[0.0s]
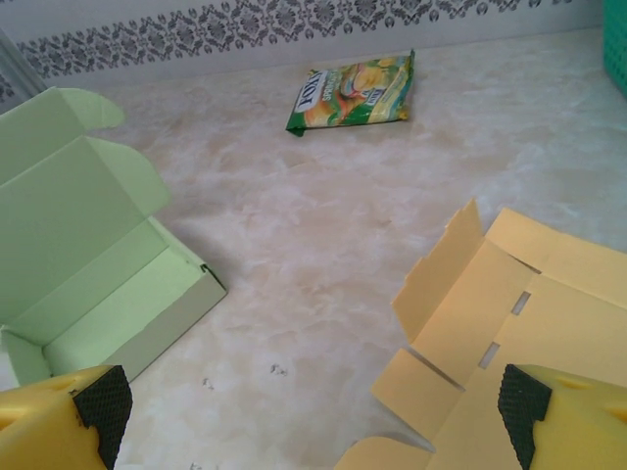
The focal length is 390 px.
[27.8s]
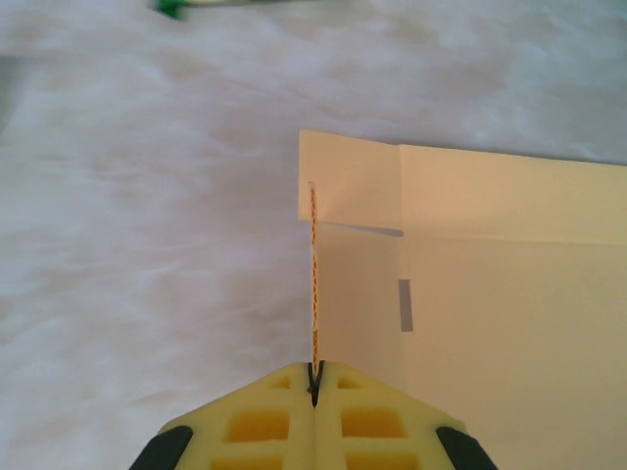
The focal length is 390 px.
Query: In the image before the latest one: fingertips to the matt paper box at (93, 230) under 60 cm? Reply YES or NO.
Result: YES
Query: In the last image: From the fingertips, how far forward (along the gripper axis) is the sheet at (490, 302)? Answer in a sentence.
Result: For the fingertips to be even with the sheet at (490, 302), the arm must advance 9.0 cm.
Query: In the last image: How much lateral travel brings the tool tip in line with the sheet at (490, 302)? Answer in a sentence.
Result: Seen from the wrist camera, the sheet at (490, 302) is offset from the fingertips by 8.8 cm to the right.
